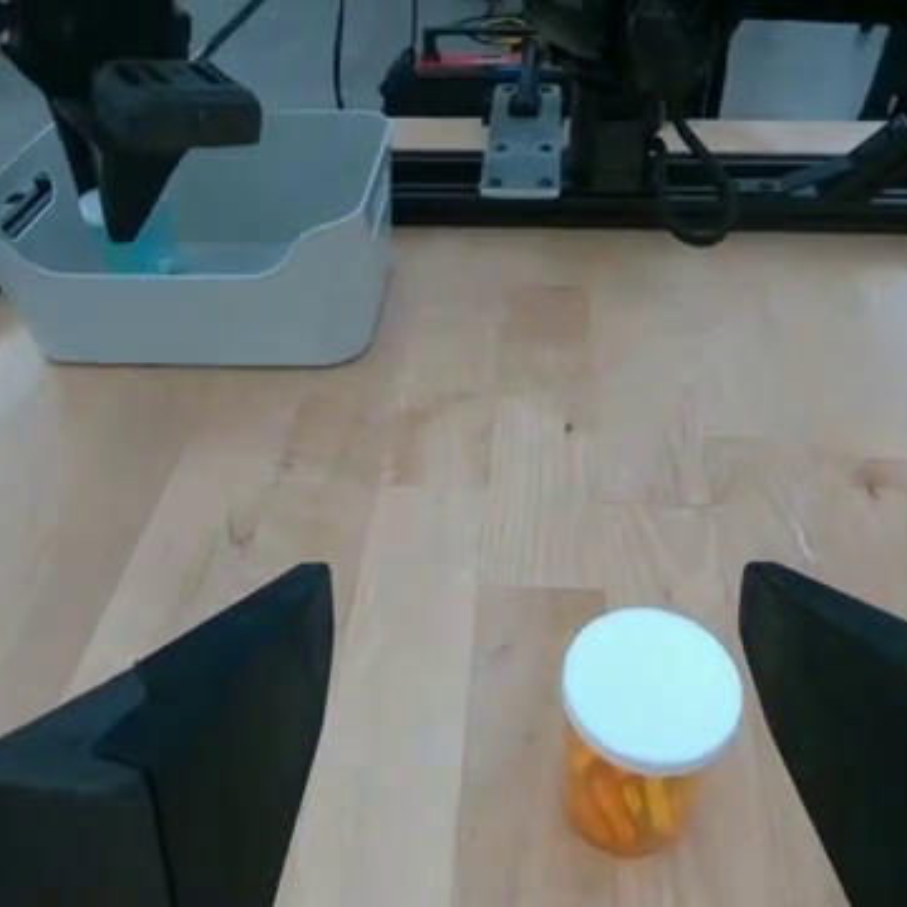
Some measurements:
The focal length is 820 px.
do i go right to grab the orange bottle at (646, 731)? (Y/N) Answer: Y
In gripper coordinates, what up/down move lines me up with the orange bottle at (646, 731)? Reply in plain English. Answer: Go 7.3cm down.
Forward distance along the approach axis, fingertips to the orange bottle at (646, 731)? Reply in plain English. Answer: About 6.6cm.
